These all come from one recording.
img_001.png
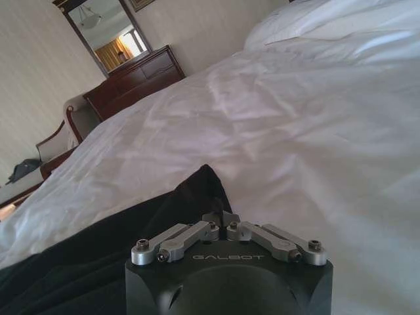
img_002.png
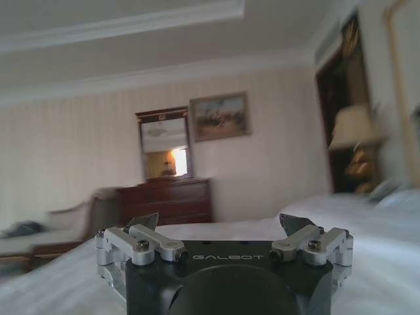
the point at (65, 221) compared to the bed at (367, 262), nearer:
The bed at (367, 262)
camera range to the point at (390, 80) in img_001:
13.6 inches
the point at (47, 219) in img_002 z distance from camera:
141.5 inches
